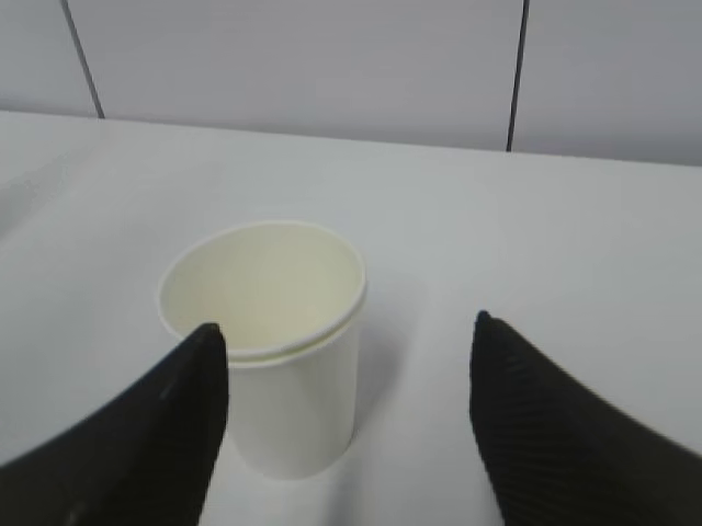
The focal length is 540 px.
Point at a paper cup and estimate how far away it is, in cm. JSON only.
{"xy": [281, 284], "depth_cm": 24.2}
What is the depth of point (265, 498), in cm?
21.6
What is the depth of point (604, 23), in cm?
38.1
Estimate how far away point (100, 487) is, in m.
0.063
